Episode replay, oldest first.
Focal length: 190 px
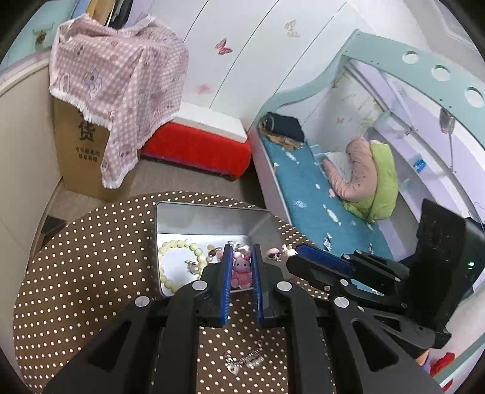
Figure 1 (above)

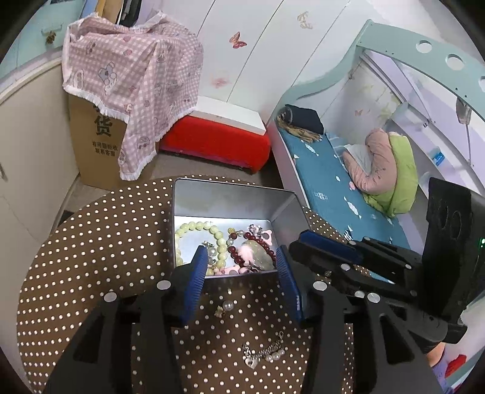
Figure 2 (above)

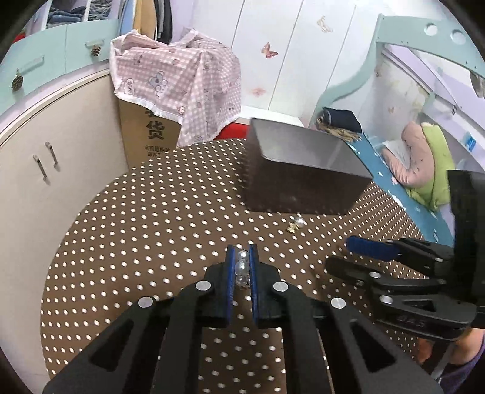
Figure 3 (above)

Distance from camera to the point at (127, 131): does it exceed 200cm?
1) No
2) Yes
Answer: 1
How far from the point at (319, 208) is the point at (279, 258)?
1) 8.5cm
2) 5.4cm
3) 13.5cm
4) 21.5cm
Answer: 1
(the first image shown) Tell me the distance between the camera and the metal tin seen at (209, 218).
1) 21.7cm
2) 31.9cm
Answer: 1
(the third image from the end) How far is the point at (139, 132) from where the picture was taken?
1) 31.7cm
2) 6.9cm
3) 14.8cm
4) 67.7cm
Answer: 4
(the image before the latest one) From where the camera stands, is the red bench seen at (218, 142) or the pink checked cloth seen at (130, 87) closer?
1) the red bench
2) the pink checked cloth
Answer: 2
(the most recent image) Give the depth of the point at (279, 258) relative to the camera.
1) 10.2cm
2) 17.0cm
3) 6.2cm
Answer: 2
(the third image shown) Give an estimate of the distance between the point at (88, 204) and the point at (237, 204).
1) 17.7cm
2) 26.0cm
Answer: 1
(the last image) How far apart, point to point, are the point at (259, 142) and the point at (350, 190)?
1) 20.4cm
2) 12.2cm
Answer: 2
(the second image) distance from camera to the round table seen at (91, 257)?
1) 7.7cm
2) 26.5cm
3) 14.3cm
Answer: 3
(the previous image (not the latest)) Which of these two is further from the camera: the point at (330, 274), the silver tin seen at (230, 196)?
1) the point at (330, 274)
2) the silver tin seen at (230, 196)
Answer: 2
